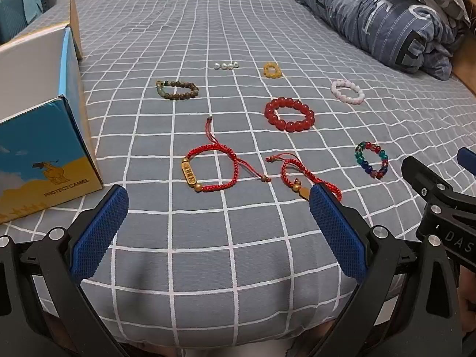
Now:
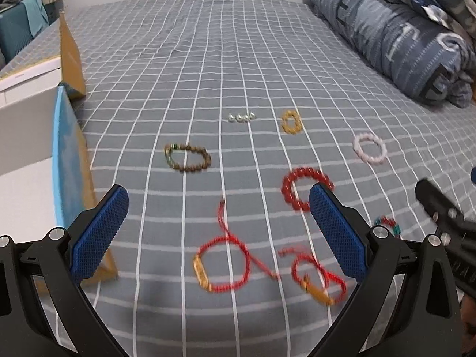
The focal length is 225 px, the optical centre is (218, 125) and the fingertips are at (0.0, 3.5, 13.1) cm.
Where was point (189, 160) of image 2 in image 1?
[178, 91]
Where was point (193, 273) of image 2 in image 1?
[182, 175]
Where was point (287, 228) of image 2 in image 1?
[272, 141]
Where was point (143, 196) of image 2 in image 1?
[134, 118]
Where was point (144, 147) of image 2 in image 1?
[137, 86]
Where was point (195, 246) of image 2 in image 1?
[183, 154]
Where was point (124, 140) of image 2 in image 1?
[119, 83]
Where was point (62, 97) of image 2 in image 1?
[69, 36]
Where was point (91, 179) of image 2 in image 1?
[86, 112]
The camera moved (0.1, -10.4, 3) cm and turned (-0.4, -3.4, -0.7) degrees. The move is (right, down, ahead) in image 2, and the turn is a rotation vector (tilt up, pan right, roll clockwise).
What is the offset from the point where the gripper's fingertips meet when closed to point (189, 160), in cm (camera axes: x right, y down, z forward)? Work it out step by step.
Match in image 1: (178, 91)
Lens distortion: small
Corrected for the turn = (178, 91) rotated by (0.4, 3.4, 0.7) degrees = (192, 89)
Parallax in y = 89 - 160 = -71 px
Pixels from centre = 89 - 125 = -36 px
Depth = (focal length * move down - pixels from centre * move ahead) / parallax = (225 * (-10.4) - (-36) * 3) / (-71) = (-2340 - (-108)) / (-71) = -2232 / (-71) = 31.4 cm
Right of the camera = (x - centre x) * depth / focal length = (189 - 218) * 31.4 / 225 = -4.0 cm
Down from the camera = (y - centre y) * depth / focal length = (160 - 125) * 31.4 / 225 = 4.9 cm
From the fingertips = (right, down, depth) - fingertips = (-4.0, 4.9, 31.4) - (0.0, 3.5, 13.1) = (-4.0, 1.4, 18.3) cm
Between the fingers? no
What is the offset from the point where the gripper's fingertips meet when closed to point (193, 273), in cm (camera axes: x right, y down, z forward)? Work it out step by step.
Match in image 1: (182, 175)
Lens distortion: too large to triangulate
Depth by eye ≈ 19.7 cm
Right of the camera ≈ -2.6 cm
Down from the camera ≈ 15.4 cm
From the fingertips = (right, down, depth) - fingertips = (-2.6, 15.4, 19.7) - (0.0, 3.5, 13.1) = (-2.6, 11.9, 6.6) cm
Between the fingers? no
